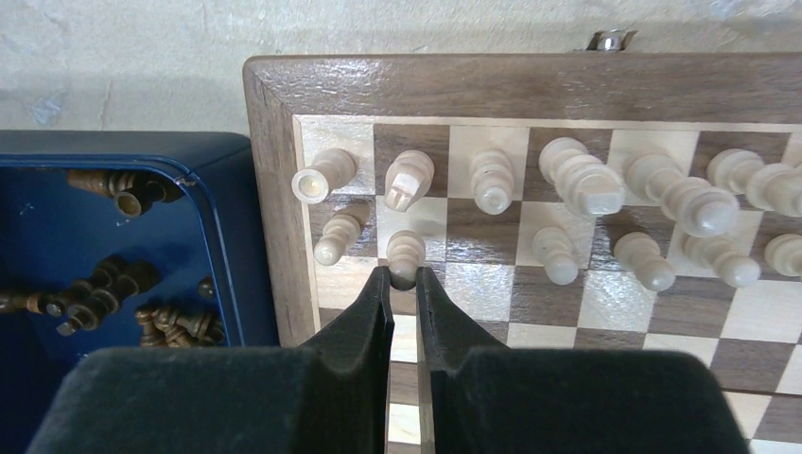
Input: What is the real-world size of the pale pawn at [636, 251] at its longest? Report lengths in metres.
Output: About 0.027 meters.
